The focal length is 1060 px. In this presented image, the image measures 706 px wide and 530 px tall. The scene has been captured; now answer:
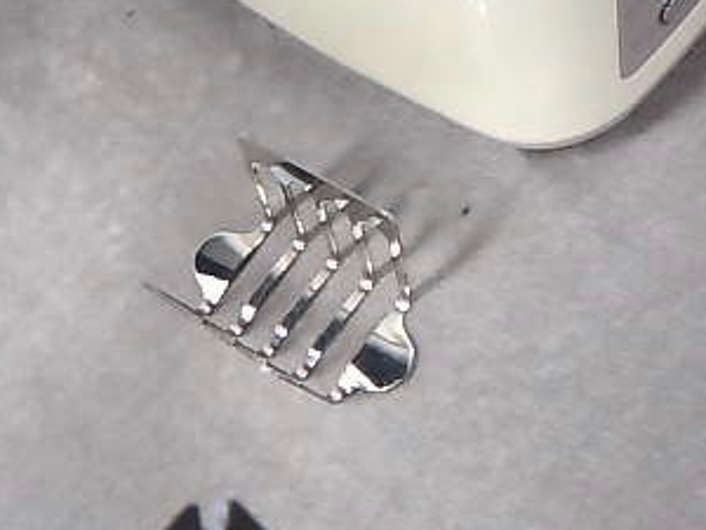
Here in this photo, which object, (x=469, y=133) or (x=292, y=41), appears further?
(x=292, y=41)

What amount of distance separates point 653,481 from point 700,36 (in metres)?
0.17

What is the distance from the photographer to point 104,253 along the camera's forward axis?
0.50 meters

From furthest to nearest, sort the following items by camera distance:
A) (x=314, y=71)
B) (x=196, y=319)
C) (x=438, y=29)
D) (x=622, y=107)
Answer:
(x=314, y=71)
(x=196, y=319)
(x=622, y=107)
(x=438, y=29)

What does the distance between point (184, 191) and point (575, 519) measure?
0.23 m

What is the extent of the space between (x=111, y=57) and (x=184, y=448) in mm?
216

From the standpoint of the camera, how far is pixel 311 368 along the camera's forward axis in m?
0.45

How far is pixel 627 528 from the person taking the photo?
39.4 cm

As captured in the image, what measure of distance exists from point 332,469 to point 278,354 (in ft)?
0.19

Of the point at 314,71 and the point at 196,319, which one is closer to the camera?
the point at 196,319

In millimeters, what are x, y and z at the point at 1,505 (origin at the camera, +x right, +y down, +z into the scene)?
(-157, 108, 457)

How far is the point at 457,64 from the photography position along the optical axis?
0.41 meters

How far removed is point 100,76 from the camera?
541 millimetres

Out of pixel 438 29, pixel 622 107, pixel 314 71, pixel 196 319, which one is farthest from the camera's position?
pixel 314 71

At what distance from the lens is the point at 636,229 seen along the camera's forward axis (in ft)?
1.44

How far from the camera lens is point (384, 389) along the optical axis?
43.5 cm

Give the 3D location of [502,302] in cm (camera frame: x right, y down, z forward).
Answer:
(6.0, 1.6, 44.0)

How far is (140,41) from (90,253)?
119mm

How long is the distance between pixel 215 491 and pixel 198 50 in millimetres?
224

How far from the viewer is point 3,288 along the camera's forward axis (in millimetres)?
503

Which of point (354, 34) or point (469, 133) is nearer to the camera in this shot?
point (354, 34)

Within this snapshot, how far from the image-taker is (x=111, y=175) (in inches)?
20.27

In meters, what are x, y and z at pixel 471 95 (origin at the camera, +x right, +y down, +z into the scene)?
(0.045, -0.065, 0.424)
